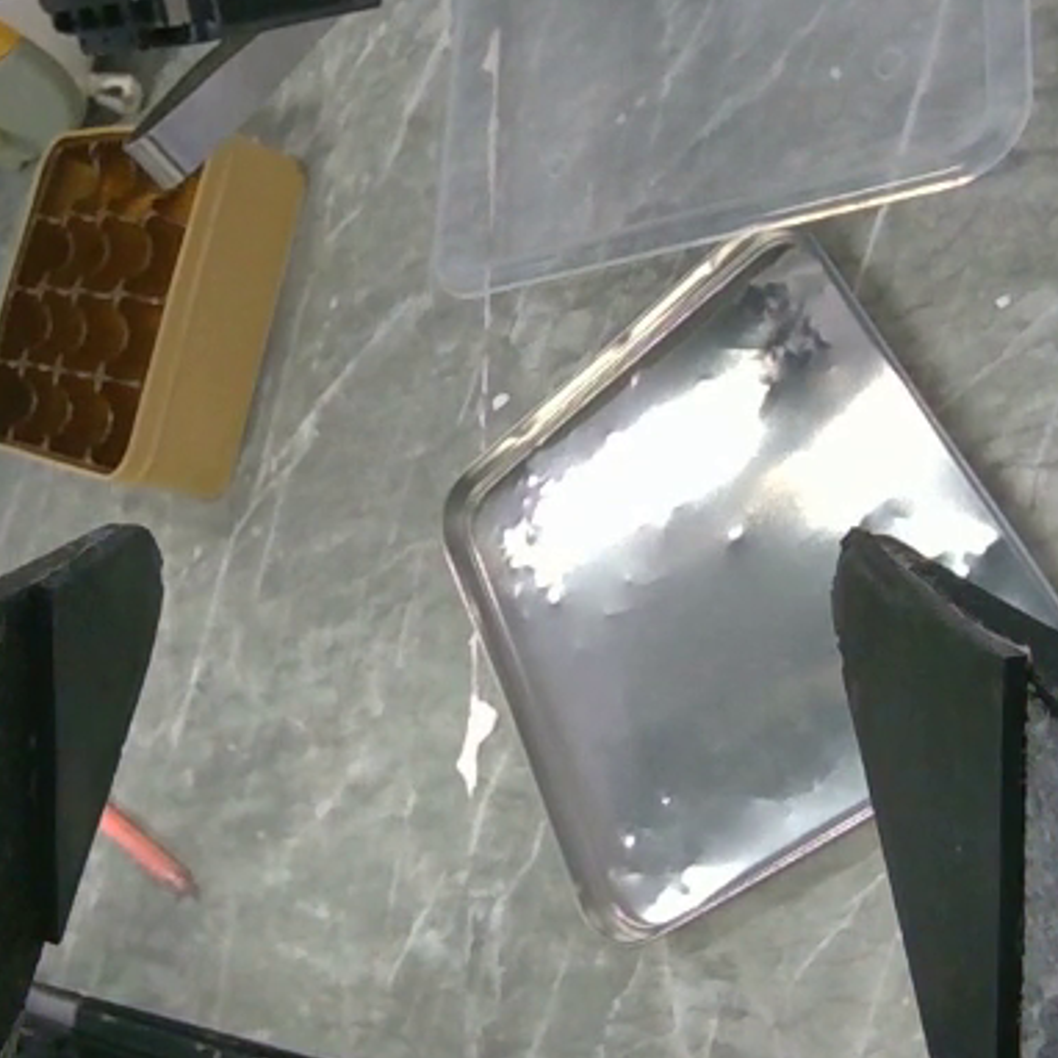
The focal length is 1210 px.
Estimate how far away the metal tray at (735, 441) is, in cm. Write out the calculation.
Actual size ~ 18.6 cm
Edges: (570, 385), (864, 819)
Apparent size = sqrt((864 - 570)**2 + (819 - 385)**2) = 524 px
Depth = focal length * actual size / apparent size = 1210 * 18.6 / 524 = 43.0 cm
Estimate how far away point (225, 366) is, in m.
0.584
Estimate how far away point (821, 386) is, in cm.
39.1
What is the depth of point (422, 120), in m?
0.561
